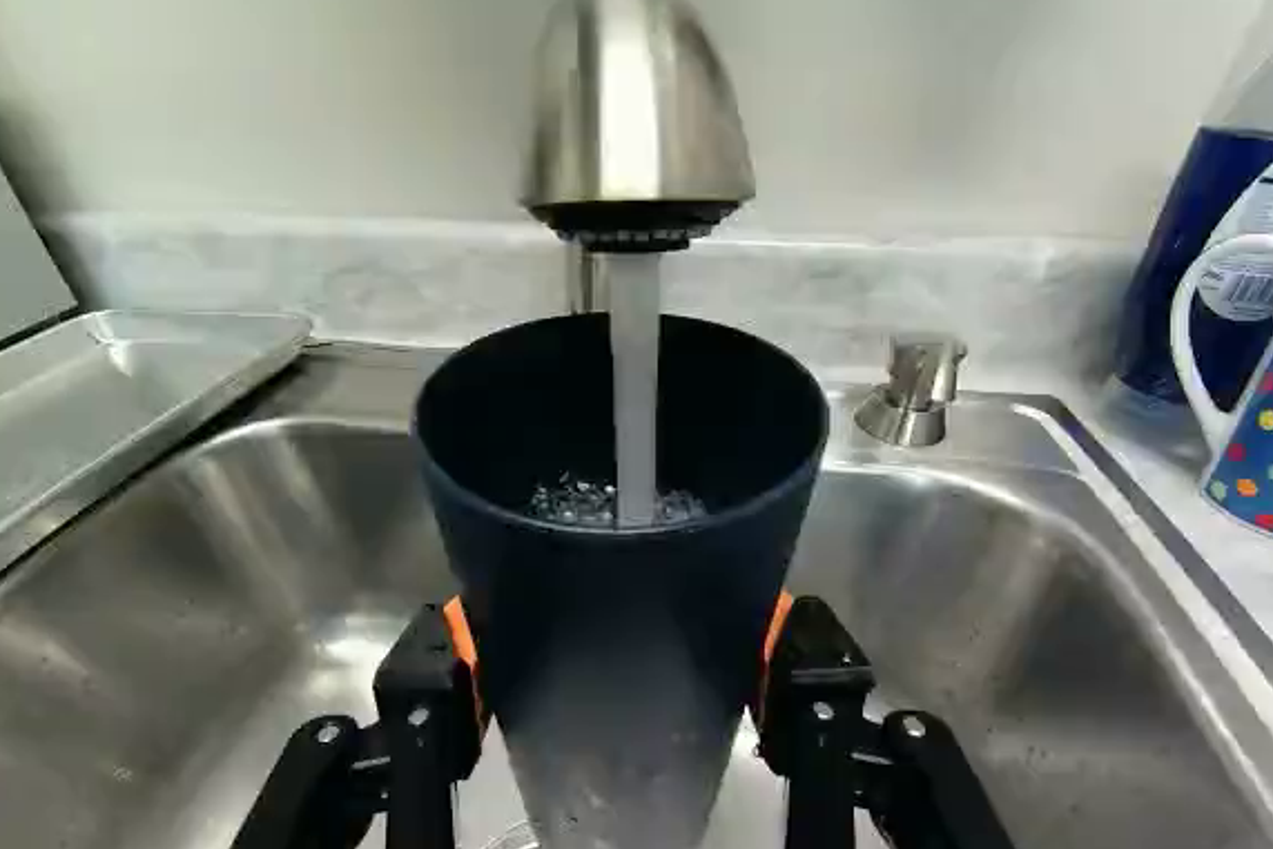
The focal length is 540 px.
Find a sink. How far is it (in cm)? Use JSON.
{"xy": [308, 576], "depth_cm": 41.7}
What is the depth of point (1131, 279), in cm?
34.8
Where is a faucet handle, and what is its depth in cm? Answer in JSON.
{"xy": [915, 393], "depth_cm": 32.3}
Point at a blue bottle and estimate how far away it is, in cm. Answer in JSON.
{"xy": [1196, 237], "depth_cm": 27.5}
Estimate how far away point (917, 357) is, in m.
0.308
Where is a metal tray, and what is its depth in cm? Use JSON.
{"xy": [94, 428], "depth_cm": 35.6}
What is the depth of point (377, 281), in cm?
43.8
